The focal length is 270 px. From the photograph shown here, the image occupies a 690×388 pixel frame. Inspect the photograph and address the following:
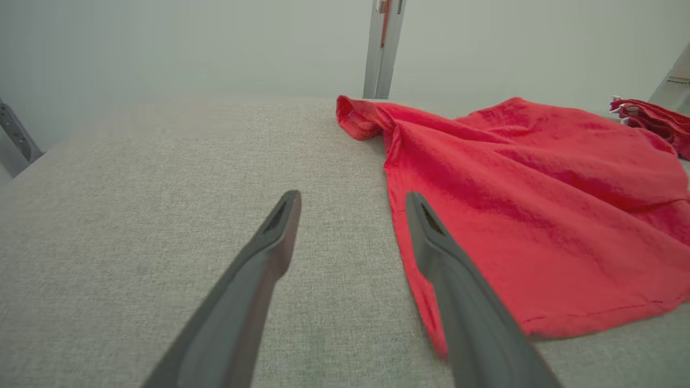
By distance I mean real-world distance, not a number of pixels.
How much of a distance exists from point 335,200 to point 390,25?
59.5 cm

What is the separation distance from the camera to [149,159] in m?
0.270

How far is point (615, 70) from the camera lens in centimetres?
77.9

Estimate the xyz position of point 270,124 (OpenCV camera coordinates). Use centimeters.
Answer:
(-9.5, -7.9, 33.5)

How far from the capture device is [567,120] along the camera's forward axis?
328 mm

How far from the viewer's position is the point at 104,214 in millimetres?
211

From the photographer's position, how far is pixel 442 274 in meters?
0.074

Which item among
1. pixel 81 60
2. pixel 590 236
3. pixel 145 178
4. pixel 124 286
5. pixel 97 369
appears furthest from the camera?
pixel 81 60

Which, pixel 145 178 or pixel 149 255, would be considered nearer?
pixel 149 255

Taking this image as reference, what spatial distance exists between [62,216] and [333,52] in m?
0.630

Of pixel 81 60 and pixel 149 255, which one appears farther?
pixel 81 60

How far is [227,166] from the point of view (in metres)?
0.262

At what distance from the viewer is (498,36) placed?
26.97 inches

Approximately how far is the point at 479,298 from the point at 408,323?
0.401 feet

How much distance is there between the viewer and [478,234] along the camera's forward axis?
0.705ft

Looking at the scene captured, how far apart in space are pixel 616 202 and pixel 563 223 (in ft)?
0.298

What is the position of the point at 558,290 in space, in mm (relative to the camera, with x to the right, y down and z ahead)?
(155, 77, 184)

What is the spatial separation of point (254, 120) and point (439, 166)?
23.6 centimetres

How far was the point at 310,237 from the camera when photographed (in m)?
0.205

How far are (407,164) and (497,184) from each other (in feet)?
0.273

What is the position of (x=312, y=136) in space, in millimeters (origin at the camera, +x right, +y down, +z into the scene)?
(-39, -59, 315)

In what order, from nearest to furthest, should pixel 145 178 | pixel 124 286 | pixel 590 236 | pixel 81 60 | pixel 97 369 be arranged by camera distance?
pixel 97 369, pixel 124 286, pixel 590 236, pixel 145 178, pixel 81 60

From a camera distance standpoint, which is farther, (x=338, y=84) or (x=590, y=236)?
(x=338, y=84)
